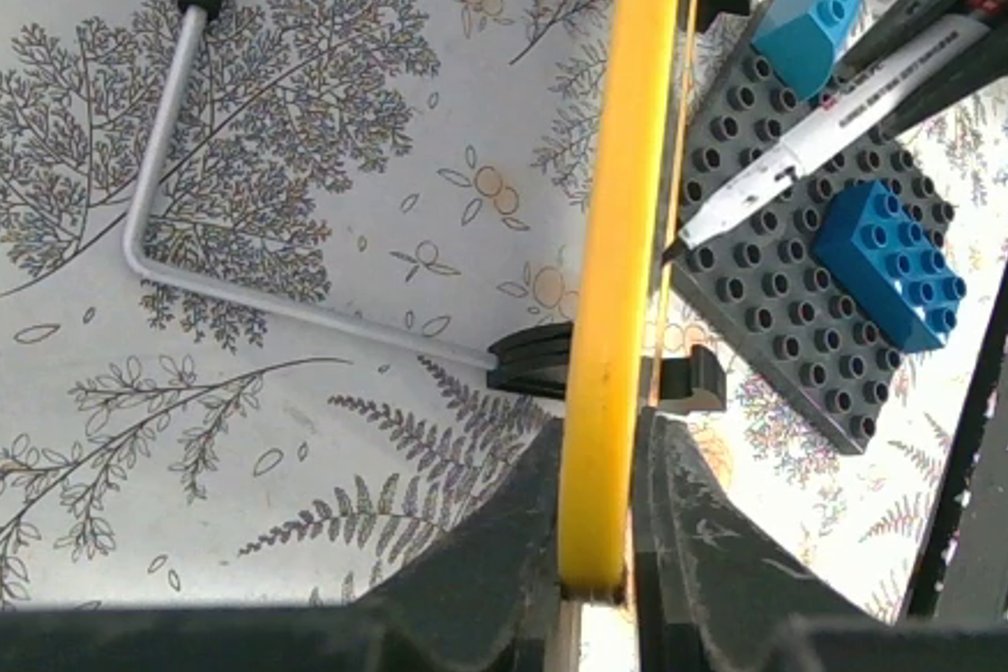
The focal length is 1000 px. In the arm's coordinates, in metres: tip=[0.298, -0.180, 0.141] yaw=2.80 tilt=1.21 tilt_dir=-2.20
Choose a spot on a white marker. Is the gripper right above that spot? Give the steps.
White marker: pixel (847, 116)
Going straight down, the gripper lands at: (314, 487)
Gap right in the image ≈ 0.062 m
Gap up in the image ≈ 0.072 m
Image right, in the arm's axes = (cos(yaw), sin(yaw)) = (cos(2.80), sin(2.80)) = (-0.942, 0.335)
Image up, in the arm's axes = (-sin(yaw), cos(yaw)) = (-0.335, -0.942)
Move = gap right * image right + gap up * image up = 0.062 * (-0.942, 0.335) + 0.072 * (-0.335, -0.942) = (-0.083, -0.047) m
New position = tip + move = (0.298, -0.180) + (-0.083, -0.047) = (0.215, -0.227) m
Distance to move = sqrt((-0.083)^2 + (-0.047)^2) = 0.095 m
Lined up (within 0.02 m)? 0.095 >= 0.02, so no
